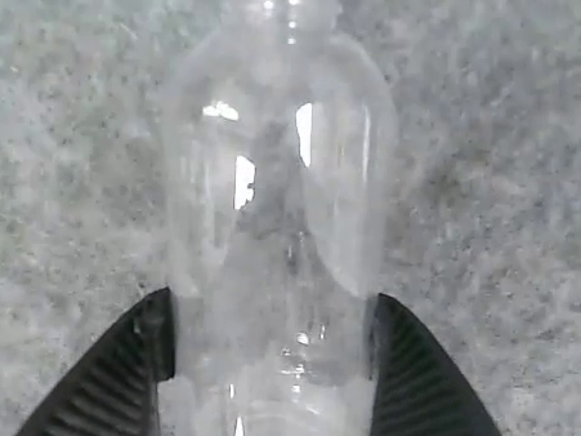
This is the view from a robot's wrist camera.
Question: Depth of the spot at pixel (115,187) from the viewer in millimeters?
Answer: ~126 mm

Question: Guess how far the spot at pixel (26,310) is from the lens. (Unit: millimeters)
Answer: ~138 mm

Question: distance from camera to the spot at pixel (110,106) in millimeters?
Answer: ~120 mm

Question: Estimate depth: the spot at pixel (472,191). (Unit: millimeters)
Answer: ~126 mm

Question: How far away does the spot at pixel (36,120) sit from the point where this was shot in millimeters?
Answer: ~122 mm

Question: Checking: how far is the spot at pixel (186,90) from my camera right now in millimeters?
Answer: ~112 mm

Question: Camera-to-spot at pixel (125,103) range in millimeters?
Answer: ~120 mm

